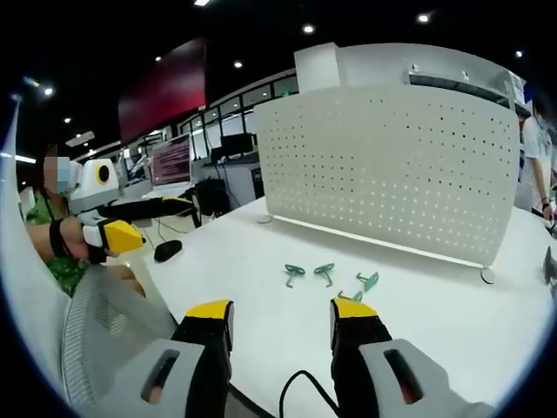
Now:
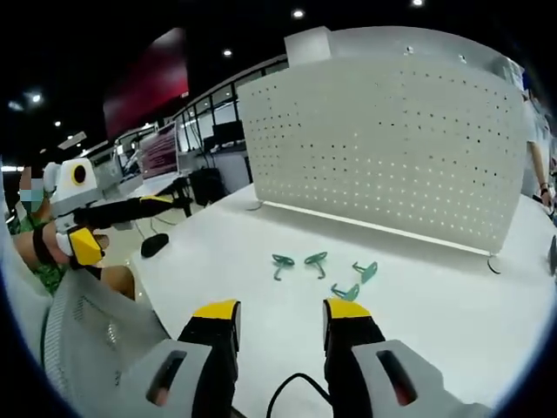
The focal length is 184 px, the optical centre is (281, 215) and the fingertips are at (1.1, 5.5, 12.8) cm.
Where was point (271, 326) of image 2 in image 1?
[282, 330]
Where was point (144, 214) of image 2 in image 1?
[167, 213]
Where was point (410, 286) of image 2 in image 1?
[408, 294]
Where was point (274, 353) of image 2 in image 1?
[285, 354]
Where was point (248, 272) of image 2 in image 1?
[261, 279]
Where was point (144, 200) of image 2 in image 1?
[166, 200]
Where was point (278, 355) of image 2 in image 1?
[289, 356]
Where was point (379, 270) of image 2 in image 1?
[381, 280]
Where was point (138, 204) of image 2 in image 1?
[161, 203]
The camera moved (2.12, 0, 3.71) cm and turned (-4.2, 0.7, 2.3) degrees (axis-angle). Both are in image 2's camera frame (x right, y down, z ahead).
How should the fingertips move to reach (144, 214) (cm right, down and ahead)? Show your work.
Same point in image 1: (167, 213)
Lens distortion: too large to triangulate
Depth by eye: about 18.8 cm
Right of the camera: about -17.6 cm
Down from the camera: about -0.1 cm
Offset = (right, down, depth) - fingertips = (-17.6, -0.1, 18.8) - (1.1, 5.5, 12.8) = (-18.7, -5.6, 6.0) cm
Would closing now pinch that exact spot? no
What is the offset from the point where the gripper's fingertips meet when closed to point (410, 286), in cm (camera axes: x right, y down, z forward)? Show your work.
Same point in image 1: (408, 294)
Lens distortion: too large to triangulate
Depth by eye: about 23.0 cm
Right of the camera: about 21.0 cm
Down from the camera: about 11.5 cm
Offset = (right, down, depth) - fingertips = (21.0, 11.5, 23.0) - (1.1, 5.5, 12.8) = (19.9, 6.0, 10.2) cm
Would closing now pinch that exact spot? no
